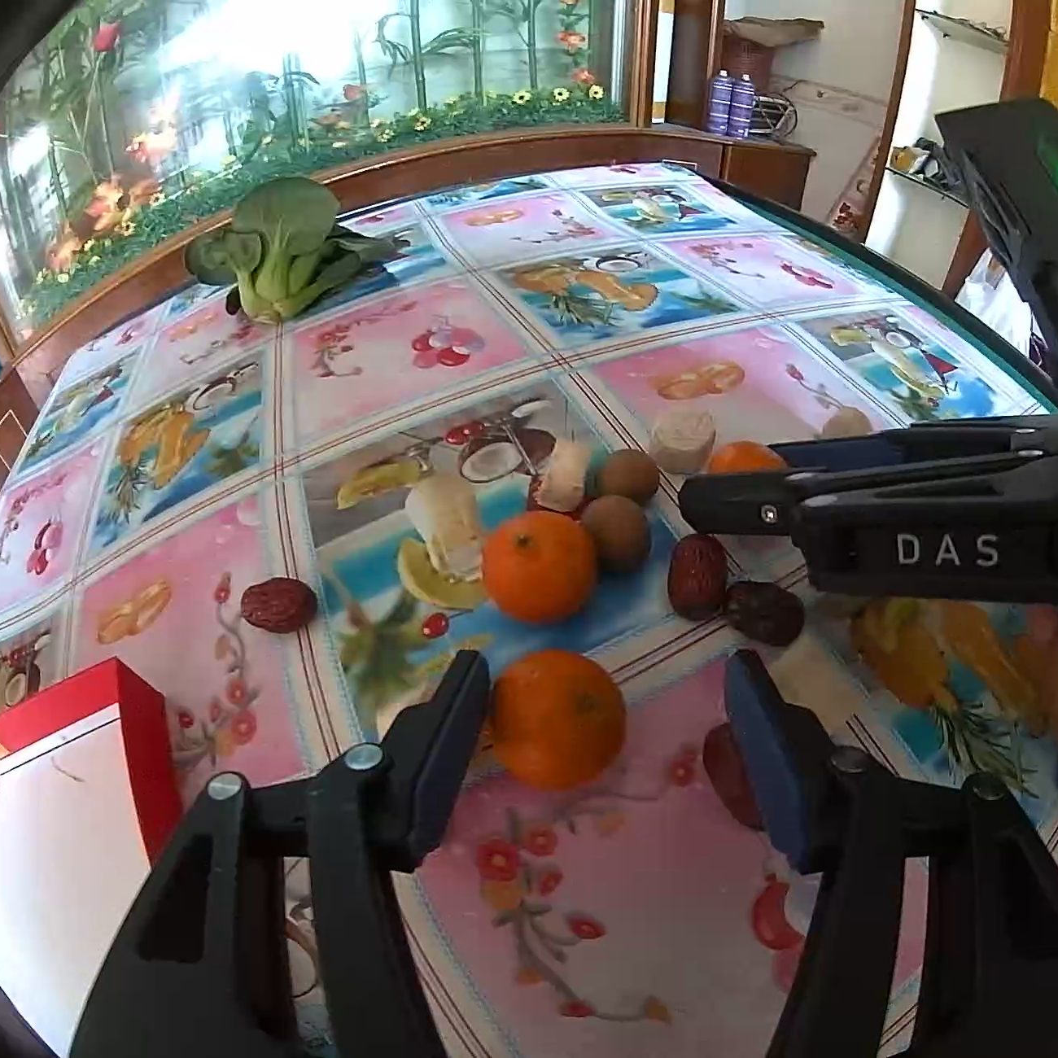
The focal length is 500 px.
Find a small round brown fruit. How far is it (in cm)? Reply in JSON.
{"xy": [616, 523], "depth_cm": 15.4}
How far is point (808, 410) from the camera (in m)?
0.226
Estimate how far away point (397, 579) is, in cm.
16.0
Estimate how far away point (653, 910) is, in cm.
10.2
